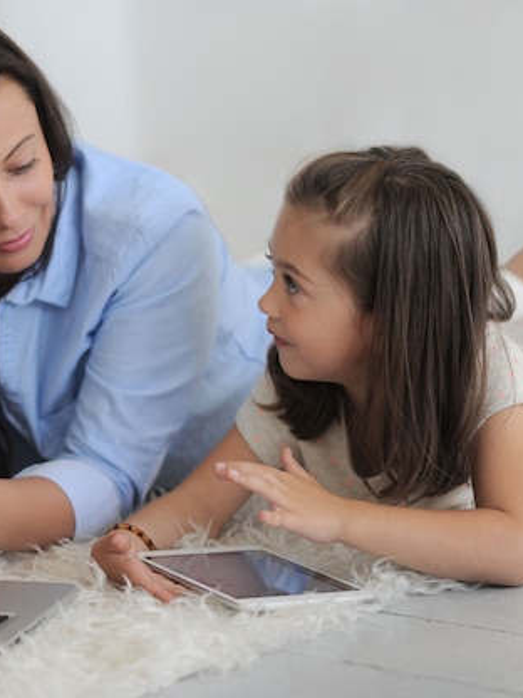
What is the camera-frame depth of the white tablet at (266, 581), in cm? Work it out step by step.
Opposite edges: (140, 555), (365, 596)
Actual size parallel to the image plane ≈ 21.5 cm
Apparent size = √((365 − 140)² + (596 − 555)²) = 229 px
Focal length ≈ 1570 px
Distance = focal length × actual size / apparent size = 1570 × 21.5 / 229 = 147.4 cm
